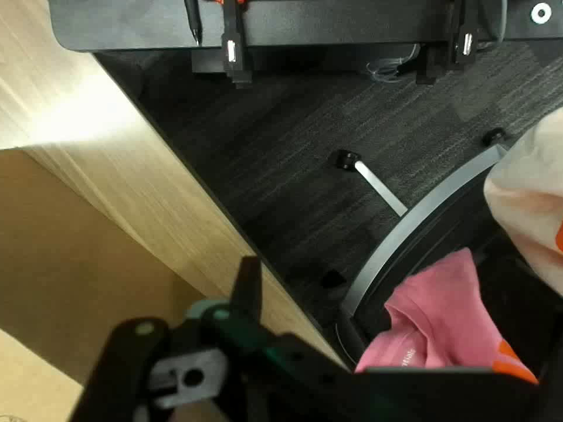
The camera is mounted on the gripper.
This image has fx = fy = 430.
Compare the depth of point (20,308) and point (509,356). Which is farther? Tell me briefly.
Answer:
Point (20,308), I'd say.
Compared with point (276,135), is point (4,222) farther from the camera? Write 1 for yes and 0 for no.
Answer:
0
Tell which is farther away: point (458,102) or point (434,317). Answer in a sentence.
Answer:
I think point (458,102).
